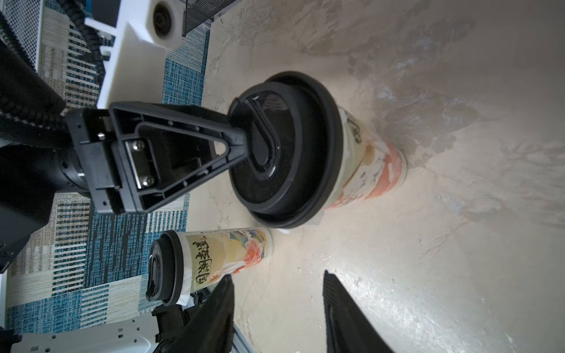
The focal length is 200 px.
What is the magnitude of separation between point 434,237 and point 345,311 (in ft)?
0.642

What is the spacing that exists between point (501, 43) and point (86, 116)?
1.093ft

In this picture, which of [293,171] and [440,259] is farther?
[440,259]

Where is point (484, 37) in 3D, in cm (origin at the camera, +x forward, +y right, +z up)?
(18.7, 19.4, 12.1)

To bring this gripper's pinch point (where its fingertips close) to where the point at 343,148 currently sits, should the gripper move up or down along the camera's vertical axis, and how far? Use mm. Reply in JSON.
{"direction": "up", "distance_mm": 64}

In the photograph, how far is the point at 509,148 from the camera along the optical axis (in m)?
0.173

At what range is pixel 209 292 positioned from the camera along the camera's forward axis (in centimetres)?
52.3

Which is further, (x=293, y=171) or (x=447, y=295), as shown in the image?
(x=447, y=295)

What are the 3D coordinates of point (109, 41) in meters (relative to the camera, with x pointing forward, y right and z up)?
(0.146, -0.125, 0.091)

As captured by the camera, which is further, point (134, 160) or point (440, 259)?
point (440, 259)

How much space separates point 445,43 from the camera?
20.8 cm

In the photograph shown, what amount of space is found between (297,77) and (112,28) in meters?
0.130

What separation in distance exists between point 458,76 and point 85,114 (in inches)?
12.35

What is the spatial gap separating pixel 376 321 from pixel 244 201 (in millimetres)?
236

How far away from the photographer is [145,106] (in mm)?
125

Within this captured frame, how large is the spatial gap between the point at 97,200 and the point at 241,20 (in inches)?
20.62

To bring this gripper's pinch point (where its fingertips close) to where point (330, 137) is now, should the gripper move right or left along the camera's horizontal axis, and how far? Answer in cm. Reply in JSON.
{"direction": "right", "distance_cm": 2.7}

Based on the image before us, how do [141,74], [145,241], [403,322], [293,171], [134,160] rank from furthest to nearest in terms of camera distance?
1. [145,241]
2. [403,322]
3. [141,74]
4. [134,160]
5. [293,171]

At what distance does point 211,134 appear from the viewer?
0.435 feet

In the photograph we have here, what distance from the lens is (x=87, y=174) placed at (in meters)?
0.133

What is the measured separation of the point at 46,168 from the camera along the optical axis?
0.524 feet

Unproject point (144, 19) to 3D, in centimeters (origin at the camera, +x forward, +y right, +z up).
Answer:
(12.9, -8.8, 9.4)

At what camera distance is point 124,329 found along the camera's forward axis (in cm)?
37.2

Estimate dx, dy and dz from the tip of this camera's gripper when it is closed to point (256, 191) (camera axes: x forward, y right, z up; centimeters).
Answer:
(3.2, -1.5, 4.1)

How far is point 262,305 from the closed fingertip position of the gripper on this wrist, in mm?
355

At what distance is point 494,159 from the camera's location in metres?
0.179

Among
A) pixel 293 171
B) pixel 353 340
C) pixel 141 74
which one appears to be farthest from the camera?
pixel 141 74
